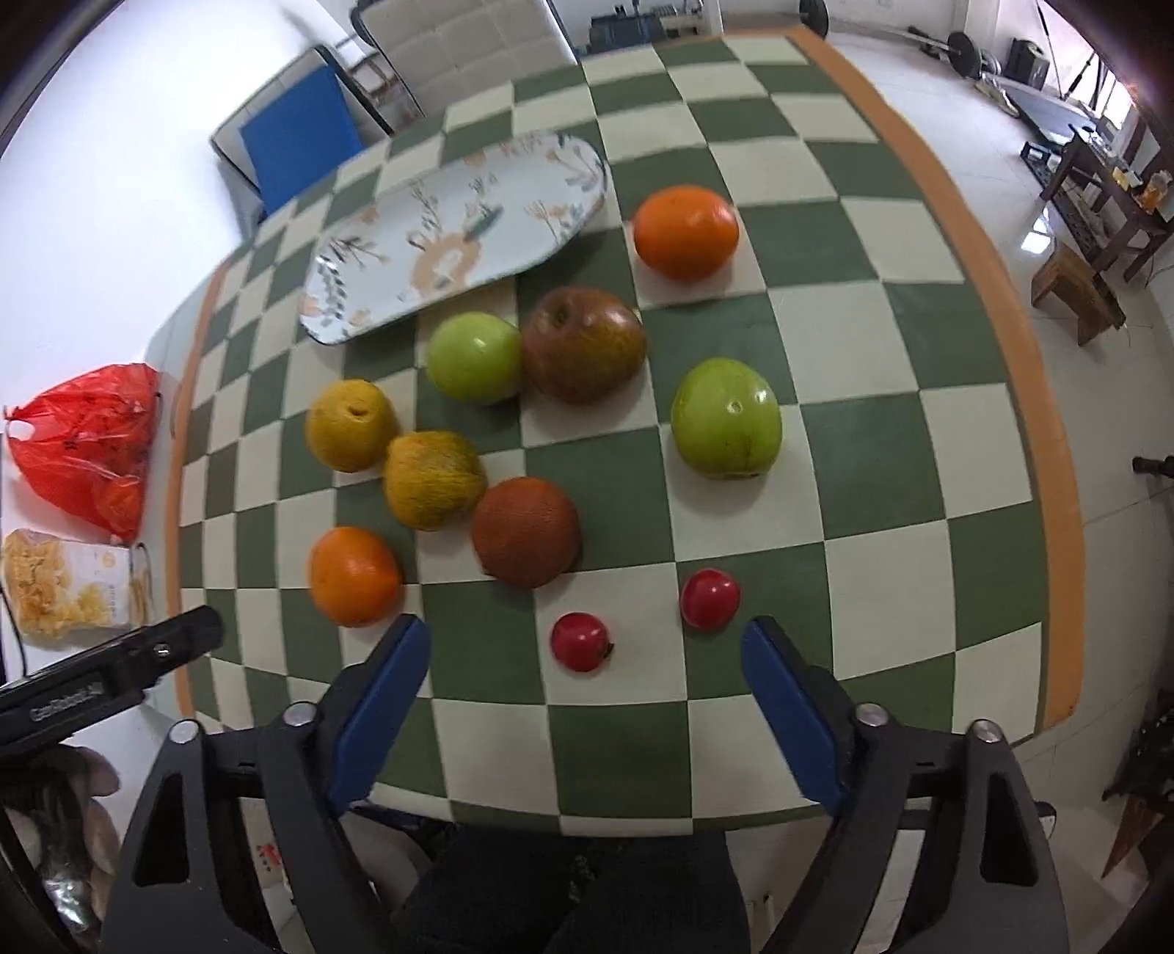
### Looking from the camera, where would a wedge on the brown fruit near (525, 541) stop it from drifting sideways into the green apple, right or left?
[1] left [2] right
[2]

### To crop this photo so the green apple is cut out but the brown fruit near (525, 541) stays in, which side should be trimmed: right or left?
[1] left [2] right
[2]

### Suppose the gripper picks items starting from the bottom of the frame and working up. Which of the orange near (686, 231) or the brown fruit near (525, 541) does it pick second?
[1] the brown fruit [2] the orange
[2]

